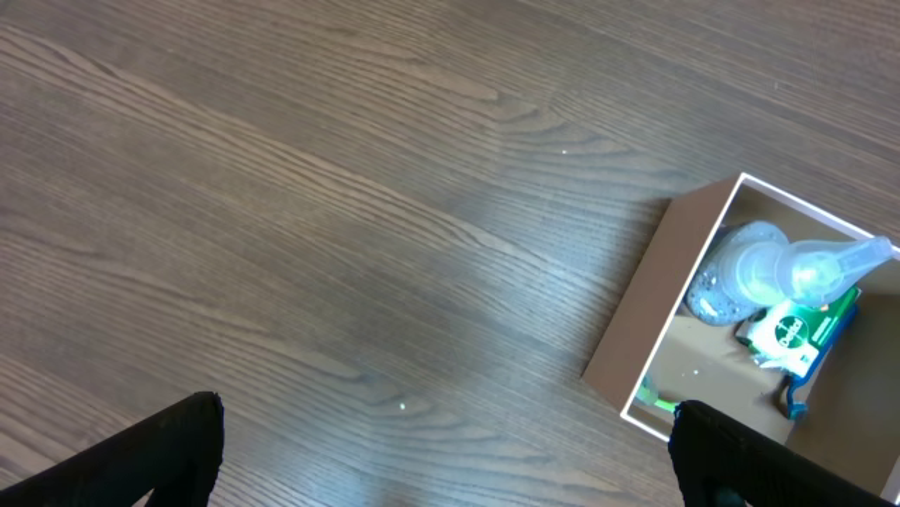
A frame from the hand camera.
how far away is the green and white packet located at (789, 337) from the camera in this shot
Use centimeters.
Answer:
It's roughly 37.4 cm from the lens.
